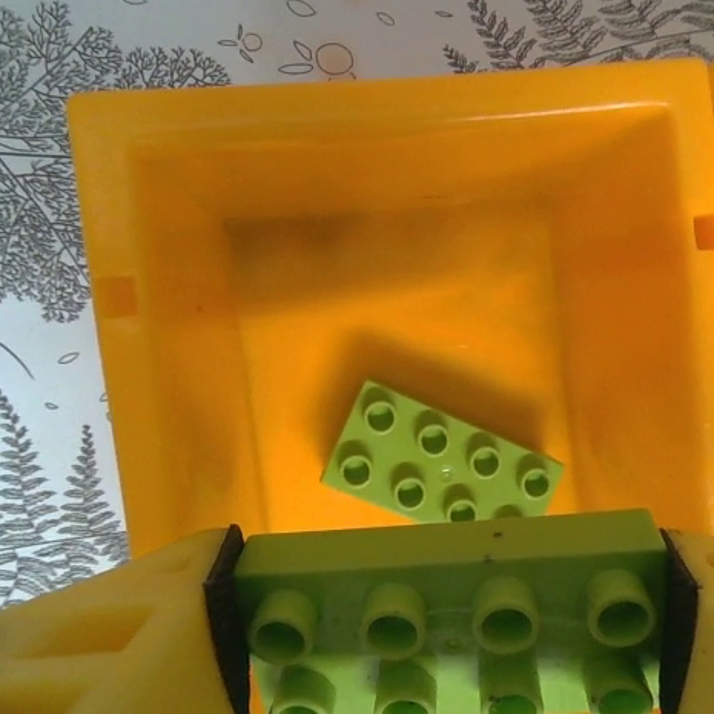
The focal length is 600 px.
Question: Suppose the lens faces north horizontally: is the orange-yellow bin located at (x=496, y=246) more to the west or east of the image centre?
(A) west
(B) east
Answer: (B)

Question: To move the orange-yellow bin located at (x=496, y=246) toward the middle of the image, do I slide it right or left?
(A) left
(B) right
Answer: (A)

